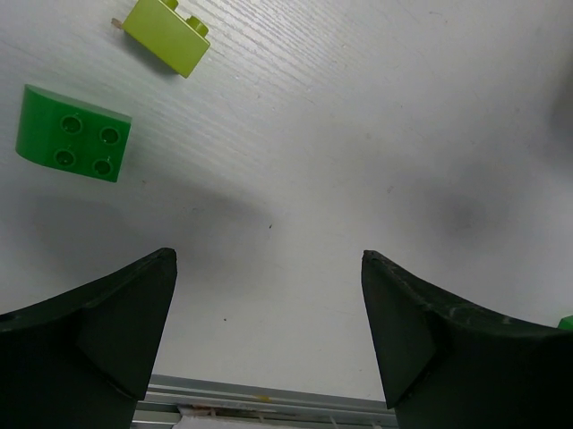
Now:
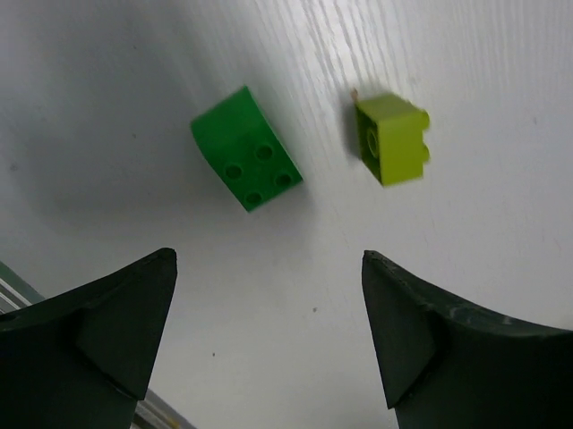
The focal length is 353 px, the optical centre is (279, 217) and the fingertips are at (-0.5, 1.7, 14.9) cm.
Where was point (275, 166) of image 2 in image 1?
[95, 129]
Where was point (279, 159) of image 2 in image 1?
[91, 120]
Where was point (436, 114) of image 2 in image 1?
out of view
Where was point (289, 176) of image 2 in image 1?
[112, 129]
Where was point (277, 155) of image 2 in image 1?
[86, 118]
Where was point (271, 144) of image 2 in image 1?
[71, 114]
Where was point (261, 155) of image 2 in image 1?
[71, 128]
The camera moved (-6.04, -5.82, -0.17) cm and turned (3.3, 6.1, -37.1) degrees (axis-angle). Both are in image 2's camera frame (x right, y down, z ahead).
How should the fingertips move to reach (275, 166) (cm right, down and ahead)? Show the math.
Match in image 1: (95, 129)
Lens distortion: small
Corrected for the turn = (95, 129) rotated by (-3.3, -6.1, 37.1) degrees = (141, 38)
Shift in x = 141 − 275 = -134 px
Pixels from centre = 141 − 279 = -138 px
Depth = (focal length × move right − pixels from centre × move ahead) ÷ shift = (353 × (-6.04) − (-138) × (-0.17)) ÷ (-134) = (-2132.12 − 23.46) ÷ (-134) = -2155.58 ÷ (-134) = 16.1 cm
Right of the camera = (x − centre x) × depth ÷ focal length = (275 − 279) × 16.1 ÷ 353 = -0.2 cm
Down from the camera = (y − centre y) × depth ÷ focal length = (166 − 217) × 16.1 ÷ 353 = -2.3 cm
Offset = (right, down, depth) − fingertips = (-0.2, -2.3, 16.1) − (-0.5, 1.7, 14.9) = (0.3, -4.0, 1.2) cm
Between the fingers? no
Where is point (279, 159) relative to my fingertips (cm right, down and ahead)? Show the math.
Match in image 1: (91, 120)
Lens distortion: small
Corrected for the turn = (91, 120) rotated by (-3.3, -6.1, 37.1) degrees = (143, 28)
Shift in x = 143 − 279 = -136 px
Pixels from centre = 143 − 279 = -136 px
Depth = (focal length × move right − pixels from centre × move ahead) ÷ shift = (353 × (-6.04) − (-136) × (-0.17)) ÷ (-136) = (-2132.12 − 23.12) ÷ (-136) = -2155.24 ÷ (-136) = 15.8 cm
Right of the camera = (x − centre x) × depth ÷ focal length = (279 − 279) × 15.8 ÷ 353 = 0.0 cm
Down from the camera = (y − centre y) × depth ÷ focal length = (159 − 217) × 15.8 ÷ 353 = -2.6 cm
Offset = (right, down, depth) − fingertips = (0.0, -2.6, 15.8) − (-0.5, 1.7, 14.9) = (0.5, -4.3, 0.9) cm
Between the fingers? no
